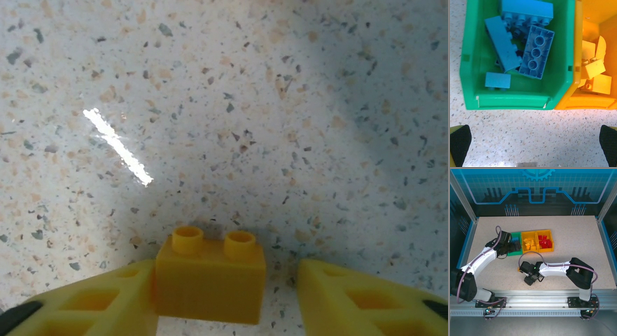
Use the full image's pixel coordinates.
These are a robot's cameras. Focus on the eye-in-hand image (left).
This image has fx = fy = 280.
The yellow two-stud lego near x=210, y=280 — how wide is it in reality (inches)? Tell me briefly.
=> Probably around 1.2 inches.
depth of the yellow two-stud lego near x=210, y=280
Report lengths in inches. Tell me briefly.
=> Somewhere near 3.0 inches.
